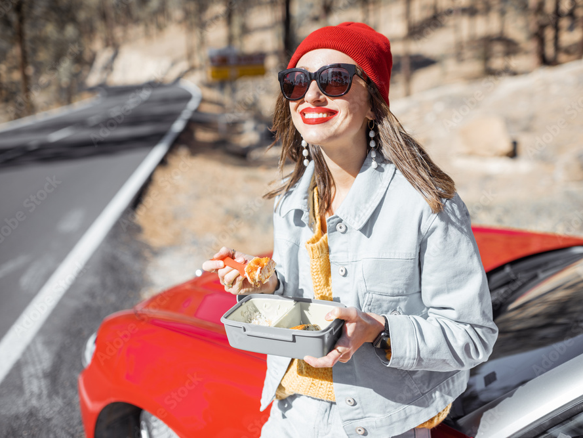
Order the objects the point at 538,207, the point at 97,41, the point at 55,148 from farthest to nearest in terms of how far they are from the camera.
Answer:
the point at 97,41, the point at 55,148, the point at 538,207

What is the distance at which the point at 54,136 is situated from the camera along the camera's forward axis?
15761mm

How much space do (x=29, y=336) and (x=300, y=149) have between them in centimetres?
344

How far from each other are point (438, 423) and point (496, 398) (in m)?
0.24

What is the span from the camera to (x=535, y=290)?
2.17m

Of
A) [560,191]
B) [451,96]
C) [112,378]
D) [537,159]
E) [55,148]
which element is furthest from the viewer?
[451,96]

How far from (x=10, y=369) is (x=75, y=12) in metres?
46.2

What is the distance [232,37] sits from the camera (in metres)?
35.3

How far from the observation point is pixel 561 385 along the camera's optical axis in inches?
48.4

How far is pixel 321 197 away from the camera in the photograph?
1643 millimetres

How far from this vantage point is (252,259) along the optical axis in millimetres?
1537

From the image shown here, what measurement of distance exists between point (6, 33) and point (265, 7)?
5052 cm

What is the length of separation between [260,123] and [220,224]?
11348mm

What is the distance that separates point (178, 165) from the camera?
11315mm

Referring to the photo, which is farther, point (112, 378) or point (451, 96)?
point (451, 96)

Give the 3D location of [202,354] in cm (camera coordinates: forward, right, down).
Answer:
(190, -38, 58)

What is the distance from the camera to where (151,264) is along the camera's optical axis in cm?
562

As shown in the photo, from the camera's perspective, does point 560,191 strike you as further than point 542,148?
No

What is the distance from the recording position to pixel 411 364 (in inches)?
49.1

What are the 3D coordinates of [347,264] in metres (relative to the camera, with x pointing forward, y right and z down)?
(1.42, 0.18, 0.15)

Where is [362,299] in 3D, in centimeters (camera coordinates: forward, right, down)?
(139, 22, 25)

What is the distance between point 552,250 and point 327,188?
6.13 ft

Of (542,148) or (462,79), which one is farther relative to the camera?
(462,79)
